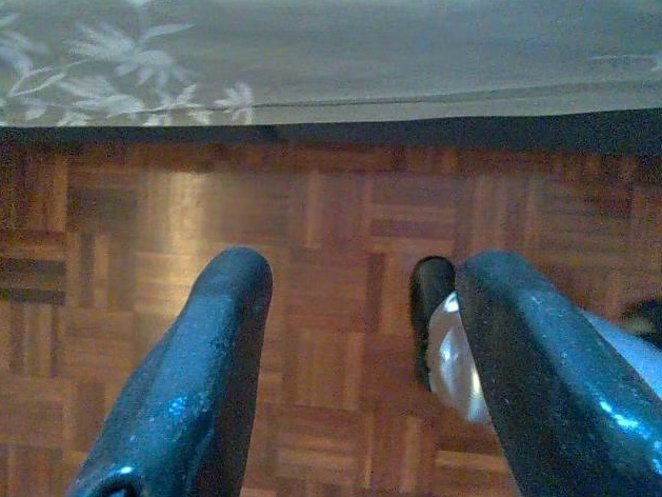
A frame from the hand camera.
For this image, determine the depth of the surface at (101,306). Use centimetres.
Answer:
roughly 68.9 centimetres
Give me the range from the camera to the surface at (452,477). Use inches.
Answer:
roughly 26.1 inches
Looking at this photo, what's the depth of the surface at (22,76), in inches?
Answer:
roughly 15.3 inches
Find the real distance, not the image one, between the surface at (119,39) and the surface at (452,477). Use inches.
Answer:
roughly 28.1 inches
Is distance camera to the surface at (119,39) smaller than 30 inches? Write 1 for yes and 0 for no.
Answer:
1
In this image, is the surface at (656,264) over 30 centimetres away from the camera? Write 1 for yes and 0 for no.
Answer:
1
